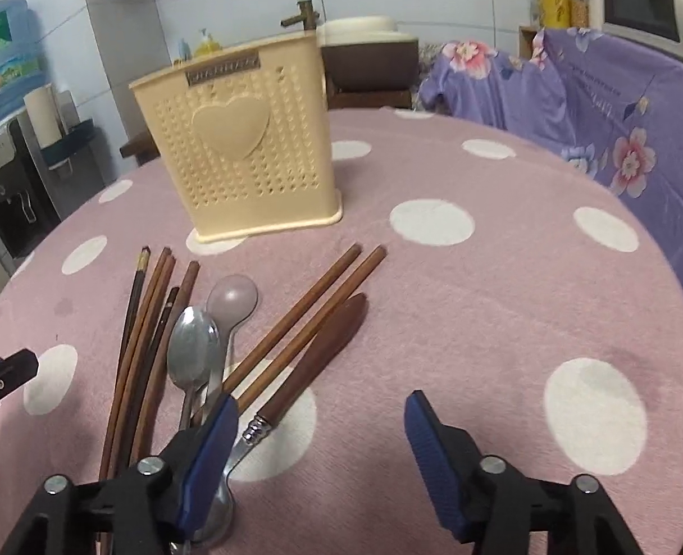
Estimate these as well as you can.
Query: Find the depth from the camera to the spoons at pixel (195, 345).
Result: Approx. 17.8 cm.
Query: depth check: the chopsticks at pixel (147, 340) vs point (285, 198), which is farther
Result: Point (285, 198).
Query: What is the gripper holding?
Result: Nothing clearly held
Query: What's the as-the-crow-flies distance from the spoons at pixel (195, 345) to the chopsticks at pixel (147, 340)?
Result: Approx. 5.5 cm.
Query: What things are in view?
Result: Chopsticks, spoons, a wooden-handled utensil, a perforated holder, a tablecloth
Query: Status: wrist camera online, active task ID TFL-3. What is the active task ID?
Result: The active task ID is TFL-3.
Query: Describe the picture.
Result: An open gripper with blue pads is over a pink, white-spotted tablecloth with chopsticks, spoons and a cream perforated holder on it.
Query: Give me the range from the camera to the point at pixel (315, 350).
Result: Approx. 17.8 cm.
